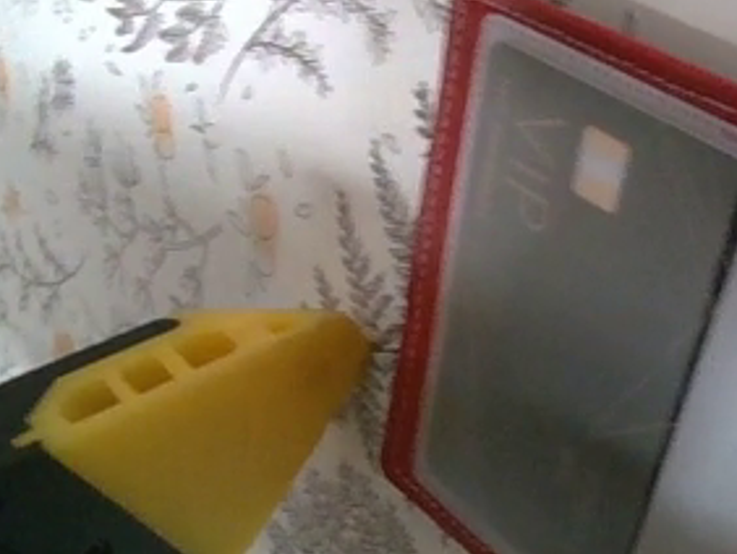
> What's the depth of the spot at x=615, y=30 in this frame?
15.1 centimeters.
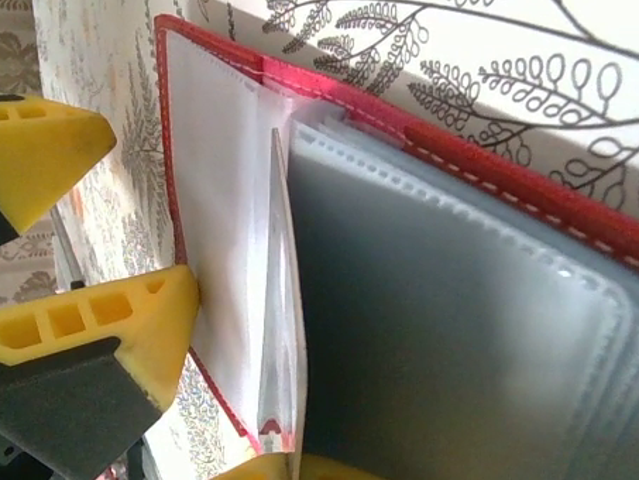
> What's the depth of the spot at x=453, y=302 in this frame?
6.9 centimeters.
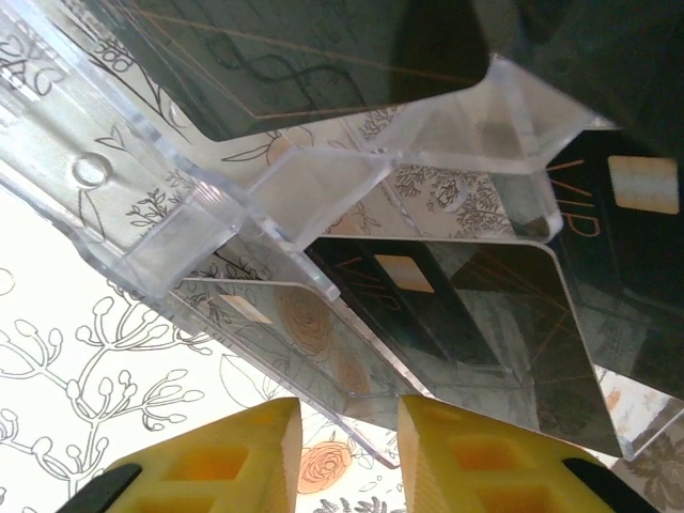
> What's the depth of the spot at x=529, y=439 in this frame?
6.9 centimeters.
